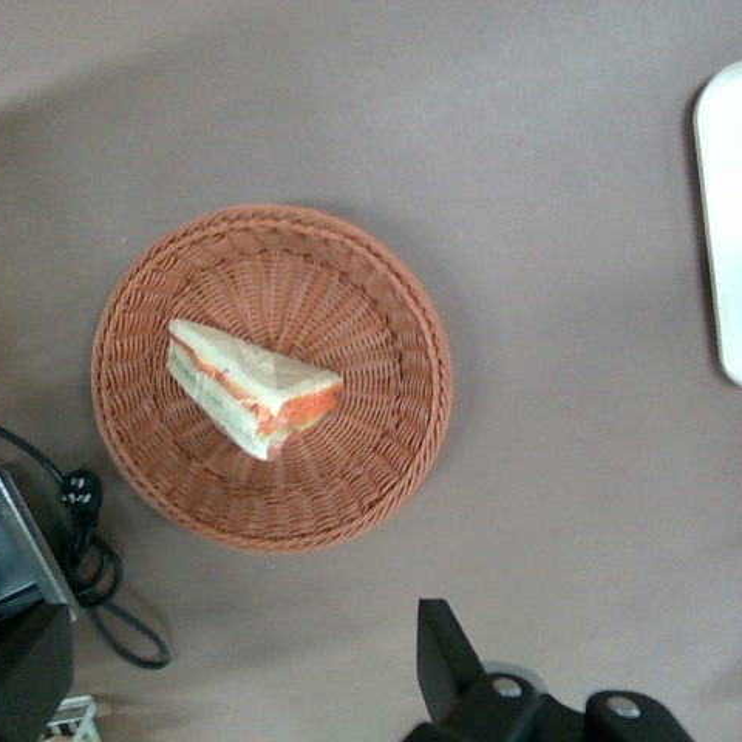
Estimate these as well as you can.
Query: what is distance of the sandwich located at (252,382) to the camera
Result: 17.7 inches
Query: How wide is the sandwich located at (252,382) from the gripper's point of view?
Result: 3.1 inches
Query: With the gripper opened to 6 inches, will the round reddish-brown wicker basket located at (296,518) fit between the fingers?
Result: no
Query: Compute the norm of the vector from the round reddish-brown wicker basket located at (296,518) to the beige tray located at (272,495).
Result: 1.2 inches
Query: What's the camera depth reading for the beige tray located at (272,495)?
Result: 21.1 inches
